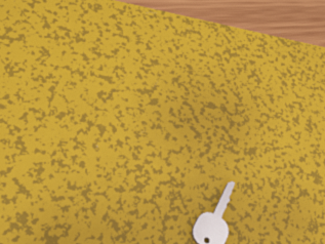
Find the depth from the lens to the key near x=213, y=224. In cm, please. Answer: 18.6 cm or so.
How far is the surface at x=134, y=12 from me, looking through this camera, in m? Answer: Roughly 0.263 m.
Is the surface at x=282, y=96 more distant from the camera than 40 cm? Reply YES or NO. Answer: NO
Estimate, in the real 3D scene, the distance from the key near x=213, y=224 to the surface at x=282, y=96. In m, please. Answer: Straight line: 0.131 m.
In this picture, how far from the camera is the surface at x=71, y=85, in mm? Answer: Depth: 217 mm.
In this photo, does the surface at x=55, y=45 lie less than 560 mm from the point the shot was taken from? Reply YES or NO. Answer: YES
